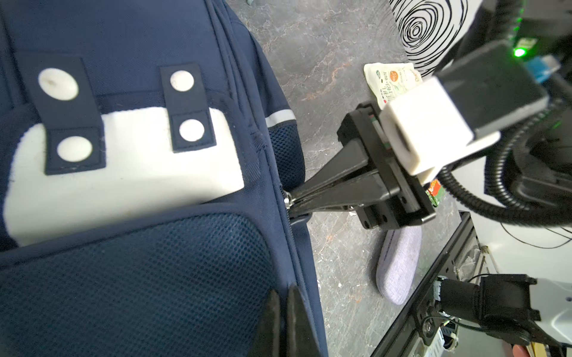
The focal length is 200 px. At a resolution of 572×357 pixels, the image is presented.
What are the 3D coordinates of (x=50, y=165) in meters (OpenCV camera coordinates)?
(-0.114, -0.008, 0.097)

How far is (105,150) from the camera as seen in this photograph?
10.7 centimetres

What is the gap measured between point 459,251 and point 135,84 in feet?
2.294

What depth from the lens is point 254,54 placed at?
0.192 metres

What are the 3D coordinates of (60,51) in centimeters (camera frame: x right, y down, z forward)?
(-12.8, -7.0, 11.4)

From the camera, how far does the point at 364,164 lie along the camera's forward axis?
149mm

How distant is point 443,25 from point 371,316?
26.95 inches

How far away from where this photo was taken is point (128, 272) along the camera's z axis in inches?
3.43

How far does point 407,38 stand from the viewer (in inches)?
23.36

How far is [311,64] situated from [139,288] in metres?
0.358

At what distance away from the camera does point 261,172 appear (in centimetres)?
13.5

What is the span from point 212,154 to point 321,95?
27.0 cm

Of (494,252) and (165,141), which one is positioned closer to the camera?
(165,141)

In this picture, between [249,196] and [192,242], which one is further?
[249,196]

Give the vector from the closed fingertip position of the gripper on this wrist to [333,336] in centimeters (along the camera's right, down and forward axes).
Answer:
(6.8, 14.5, 17.6)

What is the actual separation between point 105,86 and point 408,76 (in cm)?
58.8

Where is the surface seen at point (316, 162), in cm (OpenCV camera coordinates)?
(4.9, -2.7, 30.7)

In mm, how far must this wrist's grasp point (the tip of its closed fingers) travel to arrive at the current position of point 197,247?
46

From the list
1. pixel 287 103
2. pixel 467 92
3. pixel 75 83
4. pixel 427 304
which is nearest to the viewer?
pixel 467 92

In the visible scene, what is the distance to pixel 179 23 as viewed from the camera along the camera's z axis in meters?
0.144

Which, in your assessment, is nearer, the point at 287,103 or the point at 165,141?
the point at 165,141

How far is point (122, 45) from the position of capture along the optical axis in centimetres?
12.7

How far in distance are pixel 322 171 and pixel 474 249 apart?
0.673 metres

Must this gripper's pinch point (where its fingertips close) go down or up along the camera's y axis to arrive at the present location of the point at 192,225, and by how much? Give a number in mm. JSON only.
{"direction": "up", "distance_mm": 31}

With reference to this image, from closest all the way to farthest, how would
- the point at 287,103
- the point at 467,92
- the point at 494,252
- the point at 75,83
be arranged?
the point at 467,92 < the point at 75,83 < the point at 287,103 < the point at 494,252

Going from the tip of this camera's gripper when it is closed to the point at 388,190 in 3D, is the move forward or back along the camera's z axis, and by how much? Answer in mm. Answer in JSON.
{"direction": "forward", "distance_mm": 46}

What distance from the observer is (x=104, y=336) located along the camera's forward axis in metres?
0.082
